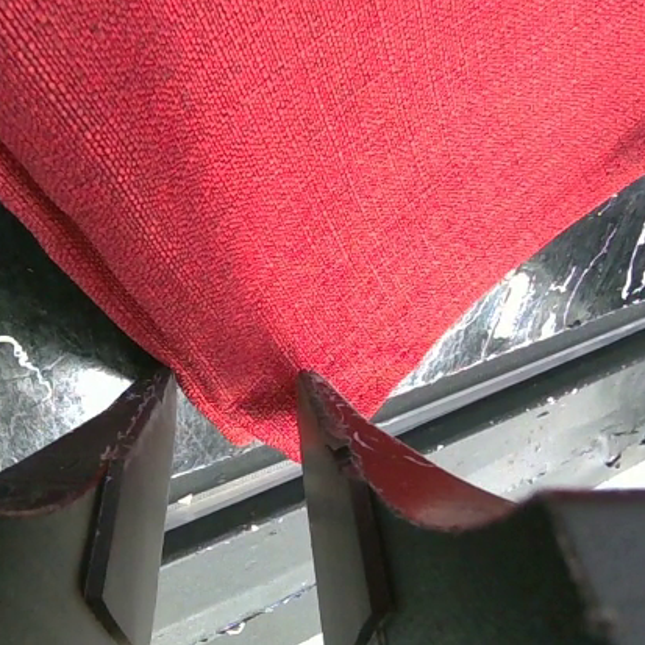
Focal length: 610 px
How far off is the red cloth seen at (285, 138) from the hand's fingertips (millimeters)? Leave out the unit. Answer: 61
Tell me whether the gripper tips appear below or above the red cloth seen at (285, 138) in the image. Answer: below
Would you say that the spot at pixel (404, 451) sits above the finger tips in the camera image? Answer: no
